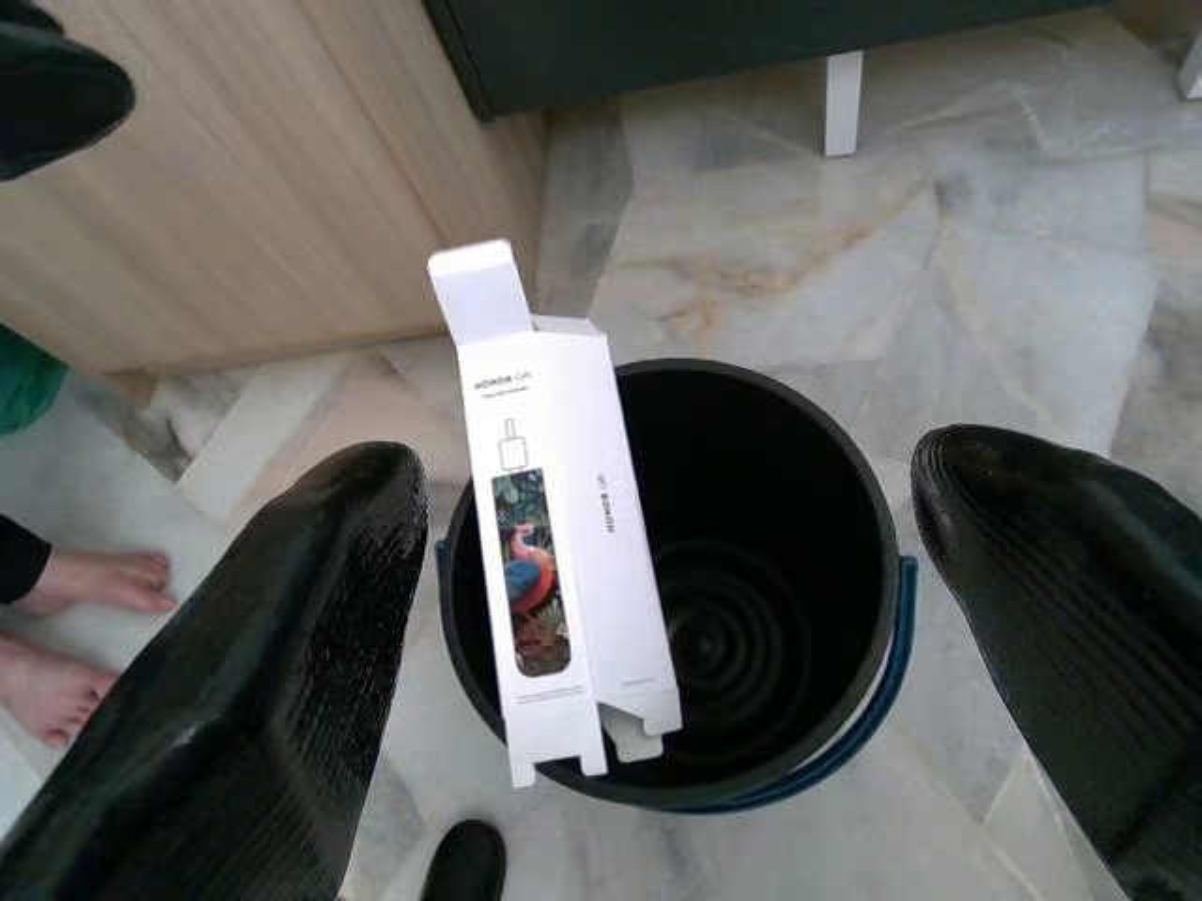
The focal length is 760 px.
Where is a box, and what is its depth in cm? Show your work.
Location: (570, 573)
Opposite edges: (523, 292), (601, 772)
Span in the image = √((601 - 523)² + (772 - 292)²) = 486 px
Actual span ≈ 31.1 cm
Distance from the camera = focal length · actual span / span in the image = 760 · 31.1 / 486 = 48.6 cm
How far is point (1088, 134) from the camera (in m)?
0.886
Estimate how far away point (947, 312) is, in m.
0.833
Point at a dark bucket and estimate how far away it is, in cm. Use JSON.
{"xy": [785, 590], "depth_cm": 72.3}
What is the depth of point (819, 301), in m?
0.872
